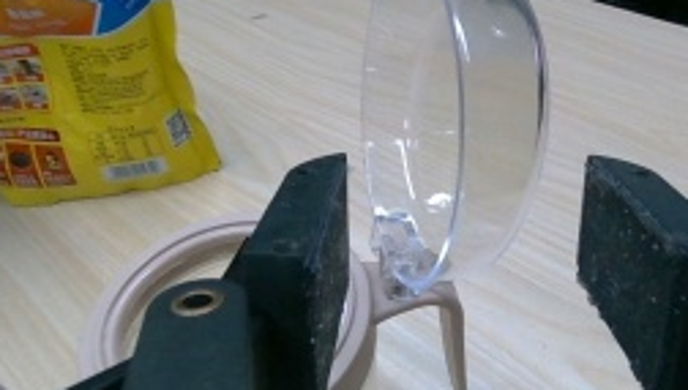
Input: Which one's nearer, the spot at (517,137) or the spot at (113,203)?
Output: spot at (517,137)
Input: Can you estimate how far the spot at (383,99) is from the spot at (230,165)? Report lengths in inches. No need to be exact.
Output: 9
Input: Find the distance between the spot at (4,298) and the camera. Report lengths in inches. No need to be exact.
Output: 12
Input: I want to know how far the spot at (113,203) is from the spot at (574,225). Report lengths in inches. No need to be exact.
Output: 10
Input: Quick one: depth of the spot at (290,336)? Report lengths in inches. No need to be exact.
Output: 3
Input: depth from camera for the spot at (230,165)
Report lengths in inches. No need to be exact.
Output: 15
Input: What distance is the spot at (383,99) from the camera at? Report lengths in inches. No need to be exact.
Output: 7
